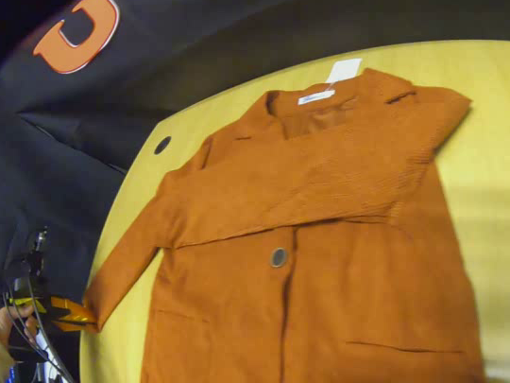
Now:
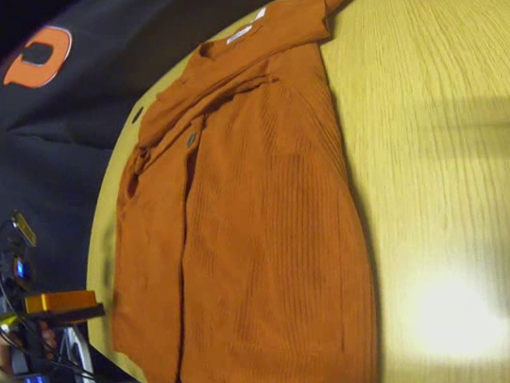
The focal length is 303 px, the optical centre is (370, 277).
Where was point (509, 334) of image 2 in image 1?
out of view
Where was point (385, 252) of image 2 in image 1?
out of view
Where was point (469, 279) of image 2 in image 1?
out of view
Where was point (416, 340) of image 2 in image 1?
out of view
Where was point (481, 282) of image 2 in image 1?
out of view
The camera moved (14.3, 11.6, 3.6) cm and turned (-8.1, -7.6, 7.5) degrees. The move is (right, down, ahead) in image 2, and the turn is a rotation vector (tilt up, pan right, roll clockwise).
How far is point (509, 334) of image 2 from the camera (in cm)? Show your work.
In image 1: out of view, so can't triangulate
Depth ~ 13.0 cm
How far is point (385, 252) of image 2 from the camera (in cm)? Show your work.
In image 1: out of view, so can't triangulate
Depth ~ 16.3 cm
